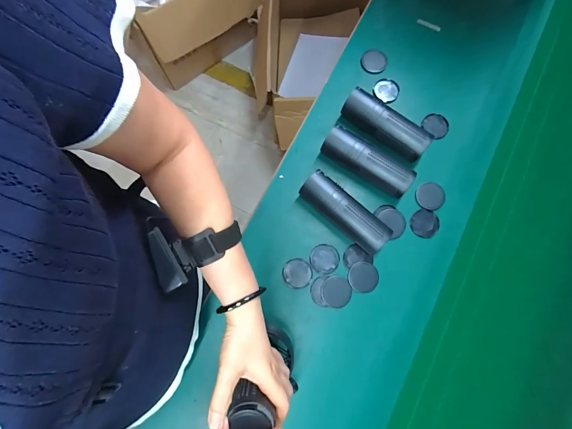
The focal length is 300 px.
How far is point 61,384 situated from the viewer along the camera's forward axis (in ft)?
0.560

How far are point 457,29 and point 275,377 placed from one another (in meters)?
0.734

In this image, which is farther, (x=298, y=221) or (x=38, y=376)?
(x=298, y=221)

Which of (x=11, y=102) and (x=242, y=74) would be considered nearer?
(x=11, y=102)

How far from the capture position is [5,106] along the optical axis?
0.129 metres

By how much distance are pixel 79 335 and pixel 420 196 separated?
0.528 metres

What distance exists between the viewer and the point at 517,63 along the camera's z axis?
620mm

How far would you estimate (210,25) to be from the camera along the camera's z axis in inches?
42.91

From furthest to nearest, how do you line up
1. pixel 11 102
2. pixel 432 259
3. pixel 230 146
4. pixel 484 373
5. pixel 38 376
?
pixel 230 146
pixel 484 373
pixel 432 259
pixel 38 376
pixel 11 102

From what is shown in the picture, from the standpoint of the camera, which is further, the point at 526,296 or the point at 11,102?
the point at 526,296

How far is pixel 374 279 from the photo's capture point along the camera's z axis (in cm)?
51.4

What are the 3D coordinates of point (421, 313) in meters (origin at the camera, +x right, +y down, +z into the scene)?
(0.222, 0.163, 0.498)

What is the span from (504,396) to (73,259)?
730mm

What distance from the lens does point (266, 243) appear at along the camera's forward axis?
52.3 cm

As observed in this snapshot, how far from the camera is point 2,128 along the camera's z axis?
130mm

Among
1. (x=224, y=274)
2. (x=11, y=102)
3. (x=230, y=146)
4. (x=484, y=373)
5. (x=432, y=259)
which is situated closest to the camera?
(x=11, y=102)

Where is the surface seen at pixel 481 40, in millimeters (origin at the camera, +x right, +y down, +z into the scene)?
(399, -356, 619)

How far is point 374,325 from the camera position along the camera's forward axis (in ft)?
1.646

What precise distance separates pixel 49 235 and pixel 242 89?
138.7 cm

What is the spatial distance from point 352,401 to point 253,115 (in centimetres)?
119.0

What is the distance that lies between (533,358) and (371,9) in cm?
77.2

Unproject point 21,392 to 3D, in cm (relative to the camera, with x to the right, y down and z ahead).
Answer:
(-13.2, 8.9, 15.1)

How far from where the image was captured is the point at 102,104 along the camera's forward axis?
0.198 metres
